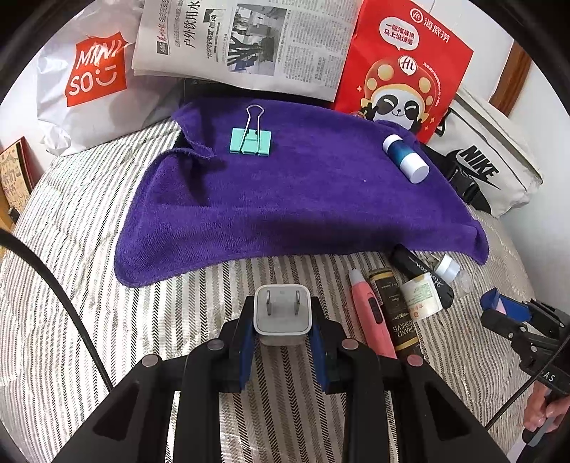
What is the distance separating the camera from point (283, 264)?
153 mm

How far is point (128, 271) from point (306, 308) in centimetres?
11.8

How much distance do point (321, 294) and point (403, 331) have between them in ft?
0.222

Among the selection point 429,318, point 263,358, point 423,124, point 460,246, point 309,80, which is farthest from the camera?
point 423,124

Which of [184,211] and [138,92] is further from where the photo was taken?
[138,92]

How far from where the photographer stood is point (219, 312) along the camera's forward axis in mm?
127

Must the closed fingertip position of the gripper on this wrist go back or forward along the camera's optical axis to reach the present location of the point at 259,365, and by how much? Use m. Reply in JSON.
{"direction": "back", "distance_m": 0.018}

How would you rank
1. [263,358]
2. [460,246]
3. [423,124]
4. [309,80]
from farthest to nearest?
[423,124], [309,80], [460,246], [263,358]

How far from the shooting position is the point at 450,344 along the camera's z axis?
137mm

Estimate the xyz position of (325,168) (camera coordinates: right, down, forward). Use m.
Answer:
(0.048, -0.084, 0.222)

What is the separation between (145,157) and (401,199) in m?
0.296

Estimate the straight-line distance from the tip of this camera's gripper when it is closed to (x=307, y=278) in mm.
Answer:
30

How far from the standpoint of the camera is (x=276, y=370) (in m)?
0.113

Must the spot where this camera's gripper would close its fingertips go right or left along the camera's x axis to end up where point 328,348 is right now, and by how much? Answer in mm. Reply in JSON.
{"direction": "right", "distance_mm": 19}

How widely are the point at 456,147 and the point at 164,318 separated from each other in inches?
20.11

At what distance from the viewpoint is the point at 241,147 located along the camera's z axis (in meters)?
0.205

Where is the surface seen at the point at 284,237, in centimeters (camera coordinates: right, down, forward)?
(0.2, -0.6, 14.1)

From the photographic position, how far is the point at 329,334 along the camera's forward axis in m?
0.084

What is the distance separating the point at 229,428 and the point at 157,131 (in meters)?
0.320

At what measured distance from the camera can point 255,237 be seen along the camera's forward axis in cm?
13.7

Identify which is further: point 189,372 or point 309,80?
point 309,80

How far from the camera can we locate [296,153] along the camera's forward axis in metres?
0.228

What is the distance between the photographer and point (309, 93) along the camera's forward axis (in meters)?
0.239

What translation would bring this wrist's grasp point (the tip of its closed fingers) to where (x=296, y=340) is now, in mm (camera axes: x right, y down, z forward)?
(7, 9, -35)

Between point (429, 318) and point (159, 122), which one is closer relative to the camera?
point (429, 318)

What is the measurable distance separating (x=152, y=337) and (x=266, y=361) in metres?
0.071

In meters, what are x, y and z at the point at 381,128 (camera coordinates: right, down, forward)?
(0.156, -0.185, 0.278)
